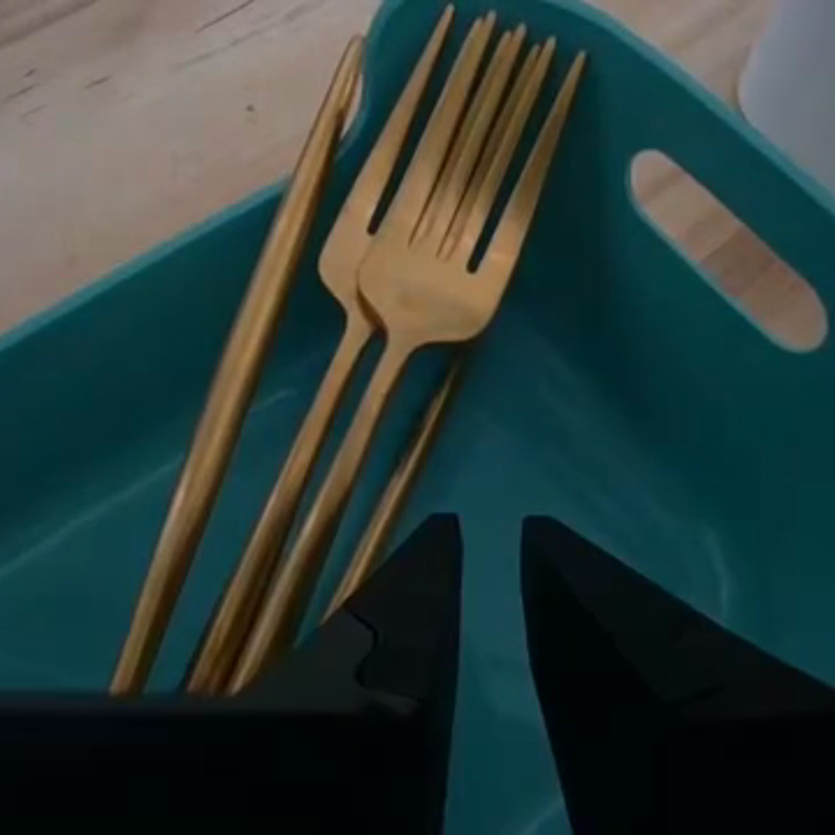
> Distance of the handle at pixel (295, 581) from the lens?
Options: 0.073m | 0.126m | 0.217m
0.126m
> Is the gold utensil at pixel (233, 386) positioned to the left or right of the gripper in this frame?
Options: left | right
left
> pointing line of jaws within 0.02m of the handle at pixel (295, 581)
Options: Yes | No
No
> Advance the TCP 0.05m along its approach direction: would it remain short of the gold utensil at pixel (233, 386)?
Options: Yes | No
No
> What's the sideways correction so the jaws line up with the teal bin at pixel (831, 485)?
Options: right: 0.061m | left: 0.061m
right: 0.061m
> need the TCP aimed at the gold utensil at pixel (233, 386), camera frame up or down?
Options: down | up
up
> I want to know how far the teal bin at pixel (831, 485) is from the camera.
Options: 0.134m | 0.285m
0.134m
